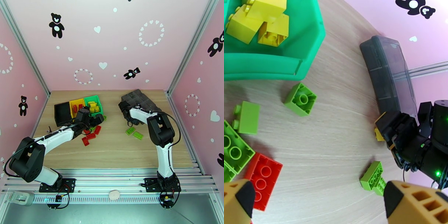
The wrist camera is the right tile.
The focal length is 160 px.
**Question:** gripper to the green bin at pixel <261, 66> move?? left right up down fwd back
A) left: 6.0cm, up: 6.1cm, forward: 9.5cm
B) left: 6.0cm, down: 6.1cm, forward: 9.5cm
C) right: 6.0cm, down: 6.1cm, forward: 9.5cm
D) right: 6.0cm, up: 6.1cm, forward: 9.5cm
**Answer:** A

